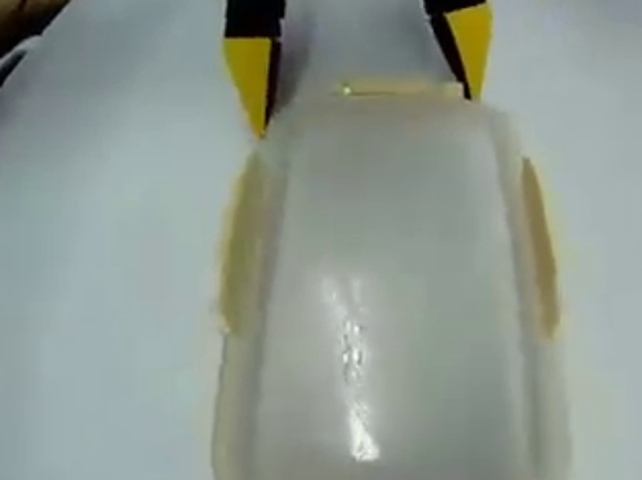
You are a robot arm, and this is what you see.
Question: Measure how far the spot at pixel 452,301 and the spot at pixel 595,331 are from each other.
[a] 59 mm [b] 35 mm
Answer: a

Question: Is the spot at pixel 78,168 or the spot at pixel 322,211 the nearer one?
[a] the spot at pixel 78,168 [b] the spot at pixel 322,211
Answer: b

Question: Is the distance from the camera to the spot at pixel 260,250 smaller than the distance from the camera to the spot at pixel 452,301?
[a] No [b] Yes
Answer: a

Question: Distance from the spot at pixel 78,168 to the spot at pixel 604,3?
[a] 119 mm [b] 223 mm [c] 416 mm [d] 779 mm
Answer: c

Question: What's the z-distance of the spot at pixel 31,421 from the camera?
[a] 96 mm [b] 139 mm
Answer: b

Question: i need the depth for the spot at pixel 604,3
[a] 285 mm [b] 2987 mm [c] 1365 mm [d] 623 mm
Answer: a

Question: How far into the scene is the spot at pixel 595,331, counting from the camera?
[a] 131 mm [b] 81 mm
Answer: a

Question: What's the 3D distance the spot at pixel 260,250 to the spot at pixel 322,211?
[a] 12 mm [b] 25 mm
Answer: b

